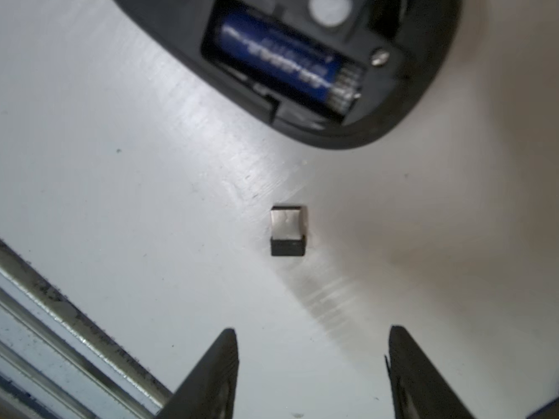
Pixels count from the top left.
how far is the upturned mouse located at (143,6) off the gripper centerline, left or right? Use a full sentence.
Lining my fingers up with the upturned mouse located at (143,6) takes a sideways move of 1.8 inches to the left.
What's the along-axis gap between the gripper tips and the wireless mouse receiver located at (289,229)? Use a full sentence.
Looking down the gripper's axis, the fingertips are behind the wireless mouse receiver located at (289,229) by 1.3 inches.
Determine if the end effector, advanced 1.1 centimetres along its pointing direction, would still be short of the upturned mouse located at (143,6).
Yep
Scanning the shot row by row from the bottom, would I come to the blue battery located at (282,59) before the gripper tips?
Nope.
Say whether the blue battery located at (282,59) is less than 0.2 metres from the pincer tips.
Yep
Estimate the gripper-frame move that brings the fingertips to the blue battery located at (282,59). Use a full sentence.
In the end effector's own frame, reaching the blue battery located at (282,59) takes a move of 0.3 inches to the left, 3.3 inches up and 0.9 inches forward.
